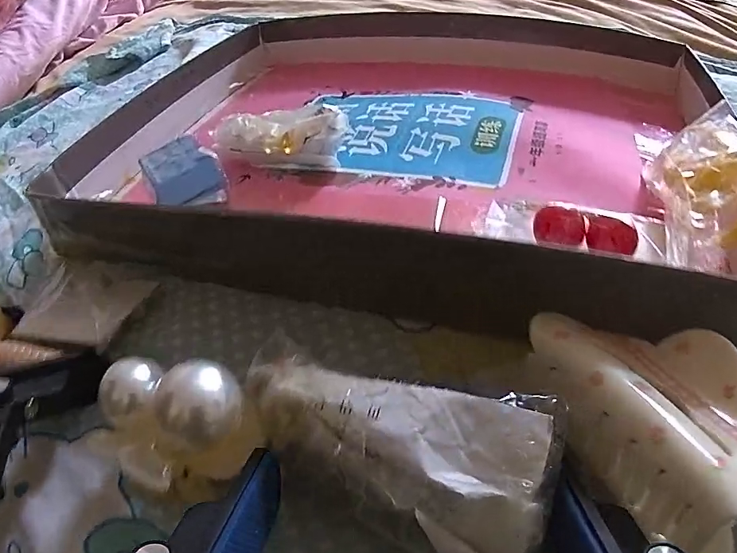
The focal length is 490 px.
Operator: Considering only the pink booklet located at (413, 147) and the pearl hair clip located at (173, 406), is the pearl hair clip located at (173, 406) in the foreground or the background?
Robot: the foreground
Operator: If the photo were rotated 360 degrees, which side would the pearl hair clip located at (173, 406) end up on, left or right?
Robot: left
Operator: Does a push to the left in the image carry the pink booklet located at (413, 147) toward or away from the pearl hair clip located at (173, 406)?
Robot: toward
